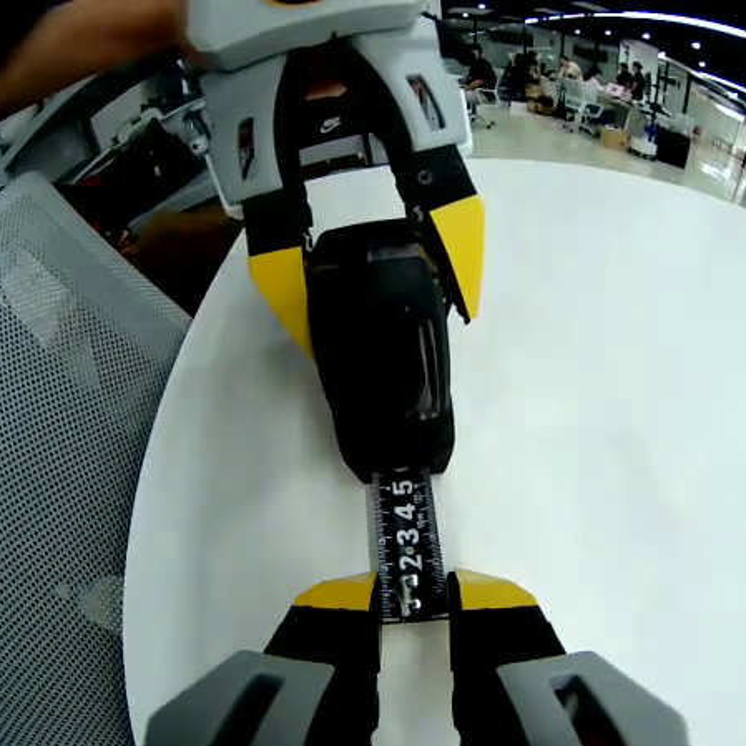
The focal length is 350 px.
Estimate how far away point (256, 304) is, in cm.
23.1
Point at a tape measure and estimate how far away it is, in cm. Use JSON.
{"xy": [412, 577], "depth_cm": 11.5}
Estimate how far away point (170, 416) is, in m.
0.181
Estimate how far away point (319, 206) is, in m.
0.321
